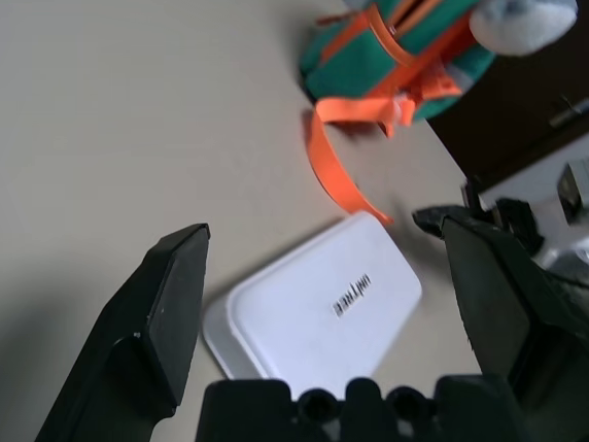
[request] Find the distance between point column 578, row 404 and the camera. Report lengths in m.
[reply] Roughly 0.067 metres
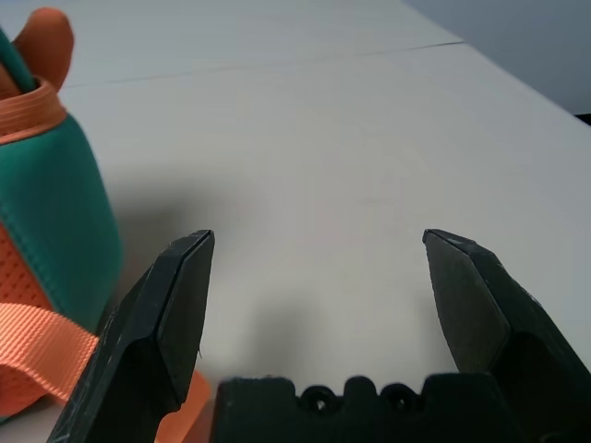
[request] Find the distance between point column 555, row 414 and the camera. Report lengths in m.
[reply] Roughly 0.068 metres
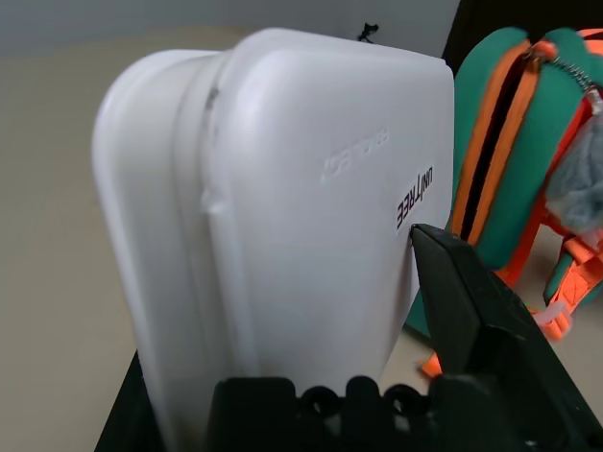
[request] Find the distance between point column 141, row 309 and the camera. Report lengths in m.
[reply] Roughly 0.073 metres
